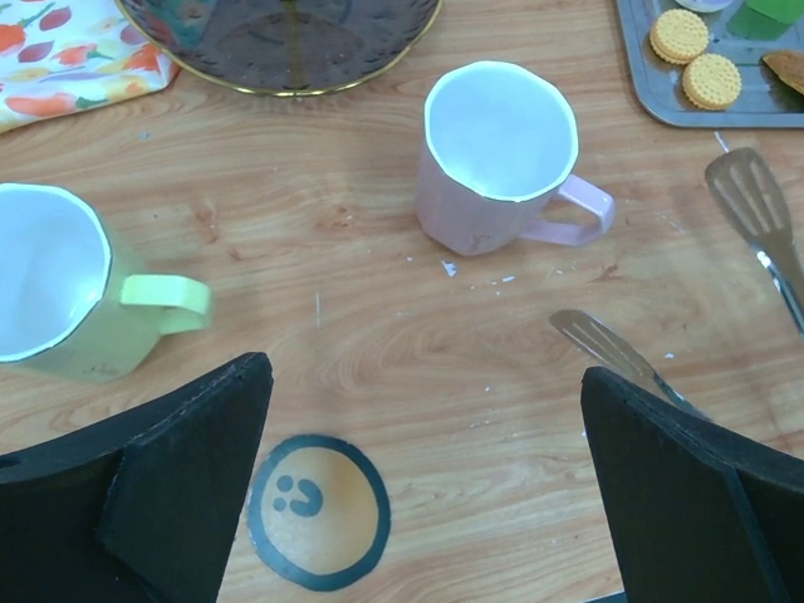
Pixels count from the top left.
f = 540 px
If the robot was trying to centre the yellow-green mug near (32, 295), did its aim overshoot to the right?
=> yes
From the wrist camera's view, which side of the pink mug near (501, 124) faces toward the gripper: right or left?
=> left
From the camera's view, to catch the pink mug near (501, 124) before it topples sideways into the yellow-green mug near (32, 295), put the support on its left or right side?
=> left
